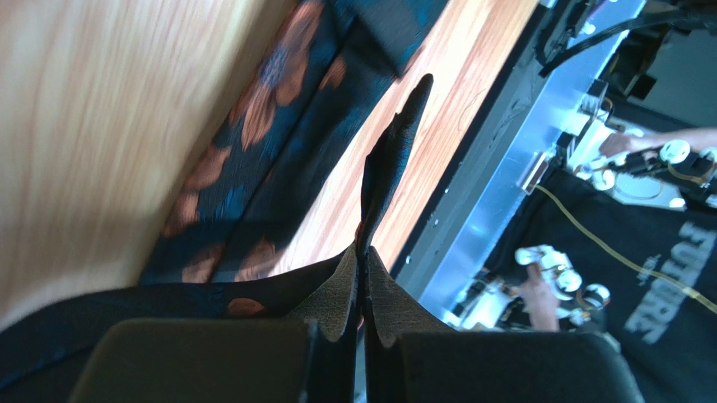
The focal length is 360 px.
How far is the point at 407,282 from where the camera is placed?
0.367m

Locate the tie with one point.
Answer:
[388,155]

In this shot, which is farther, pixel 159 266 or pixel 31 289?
pixel 159 266

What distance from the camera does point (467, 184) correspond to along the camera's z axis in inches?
13.90

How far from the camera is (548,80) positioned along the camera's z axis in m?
0.387

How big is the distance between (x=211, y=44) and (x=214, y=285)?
0.072m

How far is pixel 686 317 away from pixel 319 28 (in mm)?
916

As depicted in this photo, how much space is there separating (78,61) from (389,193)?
91 millimetres

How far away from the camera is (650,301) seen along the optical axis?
0.743 meters

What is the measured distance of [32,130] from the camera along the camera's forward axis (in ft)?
0.230

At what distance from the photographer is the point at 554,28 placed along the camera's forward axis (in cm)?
29.6

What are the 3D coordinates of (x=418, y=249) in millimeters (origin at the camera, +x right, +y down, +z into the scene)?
(51, 41, 339)

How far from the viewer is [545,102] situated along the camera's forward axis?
1.426 feet

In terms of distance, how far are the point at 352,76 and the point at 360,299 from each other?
8.1 centimetres

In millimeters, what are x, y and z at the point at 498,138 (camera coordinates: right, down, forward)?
(130, -64, 348)

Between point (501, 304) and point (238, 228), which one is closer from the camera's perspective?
point (238, 228)

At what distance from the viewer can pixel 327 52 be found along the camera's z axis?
0.118 m
